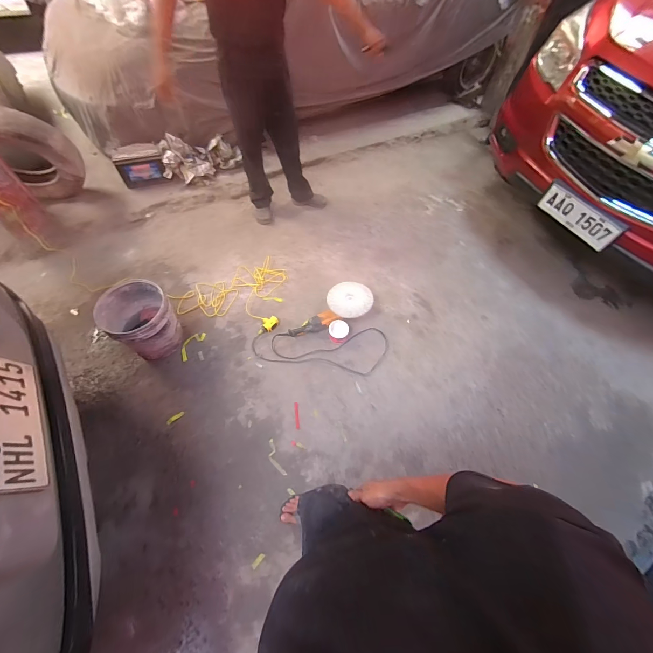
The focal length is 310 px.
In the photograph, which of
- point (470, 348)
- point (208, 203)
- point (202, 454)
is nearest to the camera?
point (202, 454)

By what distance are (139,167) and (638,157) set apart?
2.660 metres

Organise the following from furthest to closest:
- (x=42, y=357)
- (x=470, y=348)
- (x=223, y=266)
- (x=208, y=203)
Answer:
(x=208, y=203), (x=223, y=266), (x=470, y=348), (x=42, y=357)

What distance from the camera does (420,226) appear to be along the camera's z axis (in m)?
2.230

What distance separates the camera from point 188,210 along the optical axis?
6.742 feet

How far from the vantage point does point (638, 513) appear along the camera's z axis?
4.404 feet

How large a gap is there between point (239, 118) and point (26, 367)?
4.878 feet

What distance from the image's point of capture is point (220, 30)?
1.338 meters

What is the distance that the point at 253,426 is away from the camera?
1440 millimetres

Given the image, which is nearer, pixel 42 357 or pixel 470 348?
pixel 42 357

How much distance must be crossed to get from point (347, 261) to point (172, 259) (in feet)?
3.491

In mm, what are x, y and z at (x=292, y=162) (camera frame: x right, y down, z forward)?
(-208, -1011, 1902)

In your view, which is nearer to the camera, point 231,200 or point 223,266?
point 223,266

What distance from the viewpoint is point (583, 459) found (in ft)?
4.739

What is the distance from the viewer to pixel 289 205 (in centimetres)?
215.5

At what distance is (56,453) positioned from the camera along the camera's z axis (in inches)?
33.66

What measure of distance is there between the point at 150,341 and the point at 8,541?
92.0cm

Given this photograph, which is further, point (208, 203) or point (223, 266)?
point (208, 203)

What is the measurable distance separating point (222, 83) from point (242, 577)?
7.065 ft

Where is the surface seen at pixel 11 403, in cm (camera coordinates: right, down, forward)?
(-83.1, 20.3, 81.4)

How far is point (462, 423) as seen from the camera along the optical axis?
4.888 feet

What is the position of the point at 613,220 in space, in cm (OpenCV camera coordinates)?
(131.8, -48.6, 141.7)

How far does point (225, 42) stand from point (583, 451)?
2.499 metres
